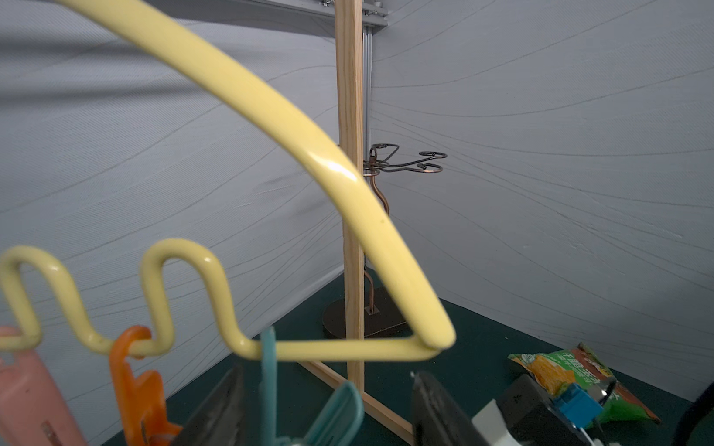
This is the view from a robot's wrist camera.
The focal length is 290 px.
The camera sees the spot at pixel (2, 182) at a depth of 274 mm.
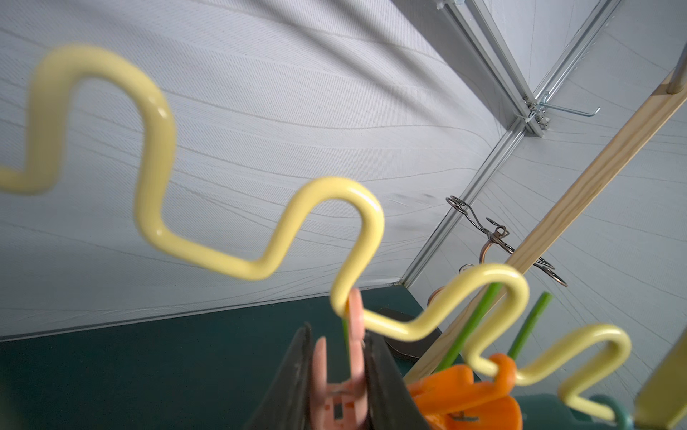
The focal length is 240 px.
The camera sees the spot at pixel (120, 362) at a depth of 315 mm.
